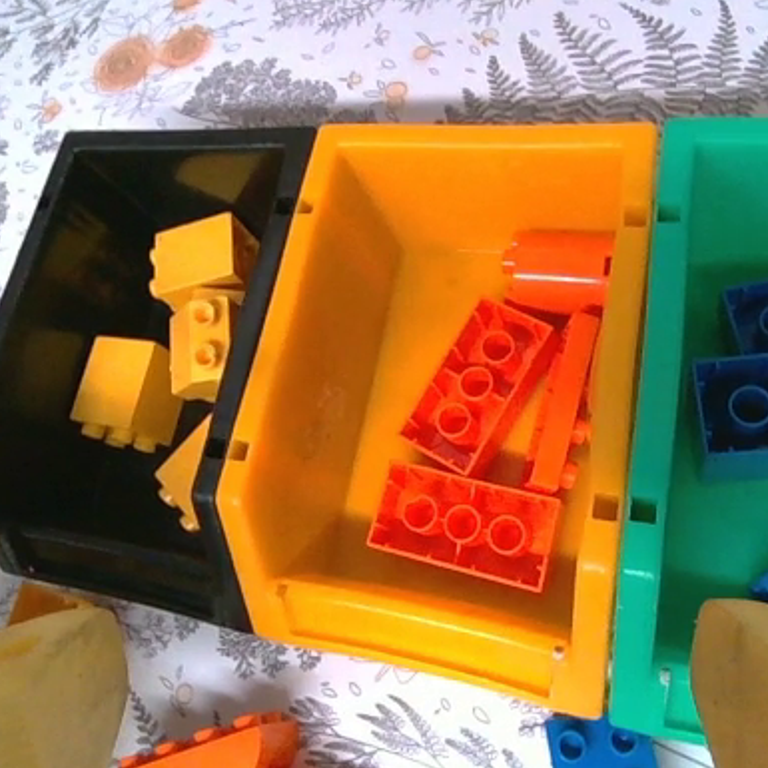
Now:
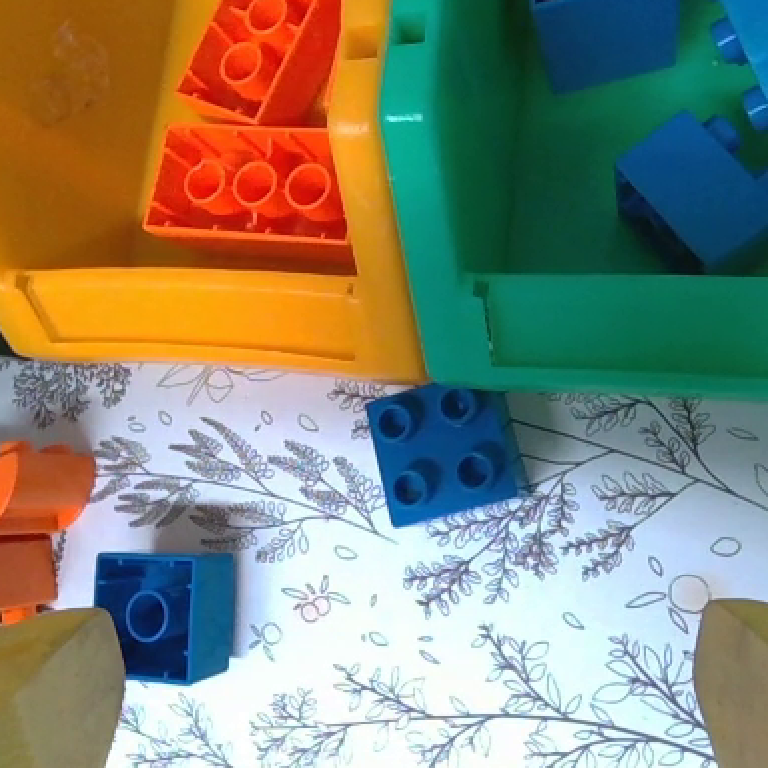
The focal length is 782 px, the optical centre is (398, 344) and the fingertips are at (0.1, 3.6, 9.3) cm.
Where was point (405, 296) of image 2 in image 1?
[605, 669]
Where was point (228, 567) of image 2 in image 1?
out of view
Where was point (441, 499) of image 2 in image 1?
out of view
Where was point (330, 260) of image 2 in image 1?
[524, 601]
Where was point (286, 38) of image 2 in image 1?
[491, 406]
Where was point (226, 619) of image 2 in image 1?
out of view
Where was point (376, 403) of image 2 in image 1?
[553, 723]
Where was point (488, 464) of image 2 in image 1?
out of view
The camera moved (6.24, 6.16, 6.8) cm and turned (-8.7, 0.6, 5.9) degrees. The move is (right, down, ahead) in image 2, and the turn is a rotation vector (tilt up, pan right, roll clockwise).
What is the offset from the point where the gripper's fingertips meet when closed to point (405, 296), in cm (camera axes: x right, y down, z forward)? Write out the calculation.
Match in image 1: (605, 669)
Lens distortion: small
Corrected for the turn = (605, 669) rotated by (8.7, -0.6, -5.9) degrees = (612, 516)
Parallax in y = 516 − 296 = 220 px
Pixels from centre = 516 − 344 = 172 px
Depth = (focal length × move down − pixels from centre × move ahead) / parallax = (782 × 6.16 − 172 × 6.8) / 220 = (4817.12 − 1169.6) / 220 = 3647.52 / 220 = 16.6 cm
Right of the camera = (x − centre x) × depth / focal length = (405 − 398) × 16.6 / 782 = 0.1 cm
Down from the camera = (y − centre y) × depth / focal length = (296 − 344) × 16.6 / 782 = -1.0 cm
From the fingertips = (right, down, depth) − fingertips = (0.1, -1.0, 16.6) − (0.1, 3.6, 9.3) = (0.0, -4.6, 7.3) cm
Between the fingers? no
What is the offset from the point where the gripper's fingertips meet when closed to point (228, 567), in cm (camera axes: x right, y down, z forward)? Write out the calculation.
Match in image 1: out of view, so can't triangulate
Depth by eye ≈ 21.1 cm
Right of the camera = (x − centre x) × depth / focal length = (228 − 398) × 21.1 / 782 = -4.6 cm
Down from the camera = (y − centre y) × depth / focal length = (567 − 344) × 21.1 / 782 = 6.0 cm
From the fingertips = (right, down, depth) − fingertips = (-4.6, 6.0, 21.1) − (0.1, 3.6, 9.3) = (-4.7, 2.4, 11.8) cm
Between the fingers? no
